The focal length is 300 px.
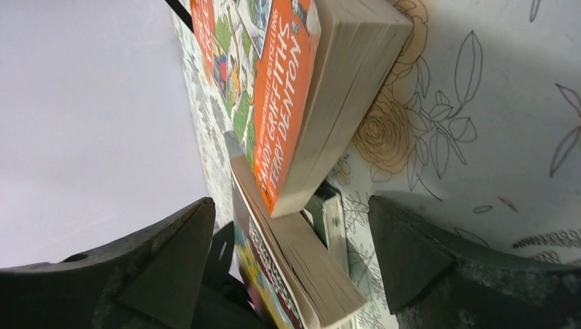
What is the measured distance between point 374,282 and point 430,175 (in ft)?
0.30

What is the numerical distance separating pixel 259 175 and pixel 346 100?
0.09 meters

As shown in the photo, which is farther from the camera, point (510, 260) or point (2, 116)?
point (2, 116)

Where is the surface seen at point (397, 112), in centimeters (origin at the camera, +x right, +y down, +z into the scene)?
(4.2, -2.2, 11.8)

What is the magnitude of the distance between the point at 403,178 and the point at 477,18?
65 mm

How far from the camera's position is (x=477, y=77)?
0.09 m

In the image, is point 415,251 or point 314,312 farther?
point 314,312

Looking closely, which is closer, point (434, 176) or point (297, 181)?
point (434, 176)

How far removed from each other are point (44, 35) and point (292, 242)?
50.5cm

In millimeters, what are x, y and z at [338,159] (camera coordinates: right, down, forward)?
(25, -5, 168)

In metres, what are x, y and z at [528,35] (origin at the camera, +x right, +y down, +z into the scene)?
(0.058, -0.033, 0.072)

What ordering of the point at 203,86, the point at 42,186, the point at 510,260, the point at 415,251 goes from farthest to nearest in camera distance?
the point at 42,186, the point at 203,86, the point at 415,251, the point at 510,260

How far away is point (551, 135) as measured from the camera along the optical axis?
75 mm

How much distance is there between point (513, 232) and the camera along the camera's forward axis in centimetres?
9.1

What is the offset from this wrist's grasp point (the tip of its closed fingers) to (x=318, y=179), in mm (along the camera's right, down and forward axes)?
(15, -12, 16)

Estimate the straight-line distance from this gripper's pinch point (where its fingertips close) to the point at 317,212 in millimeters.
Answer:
37

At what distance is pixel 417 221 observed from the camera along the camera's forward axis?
0.11 meters

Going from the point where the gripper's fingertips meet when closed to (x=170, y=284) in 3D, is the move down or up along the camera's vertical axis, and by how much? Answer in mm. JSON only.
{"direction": "down", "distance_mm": 20}

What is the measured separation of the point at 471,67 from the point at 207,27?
193 millimetres

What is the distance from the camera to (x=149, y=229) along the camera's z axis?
101 millimetres

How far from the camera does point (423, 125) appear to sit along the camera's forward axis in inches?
4.29

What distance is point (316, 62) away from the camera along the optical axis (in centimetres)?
9.7

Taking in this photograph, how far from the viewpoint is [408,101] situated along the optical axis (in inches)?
4.39

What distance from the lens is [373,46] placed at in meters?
0.10

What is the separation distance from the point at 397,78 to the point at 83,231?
0.87m

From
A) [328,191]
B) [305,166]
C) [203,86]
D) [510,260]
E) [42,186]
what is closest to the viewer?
[510,260]

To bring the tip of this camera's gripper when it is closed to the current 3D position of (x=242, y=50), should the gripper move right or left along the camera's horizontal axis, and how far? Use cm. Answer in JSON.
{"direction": "left", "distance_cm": 2.8}
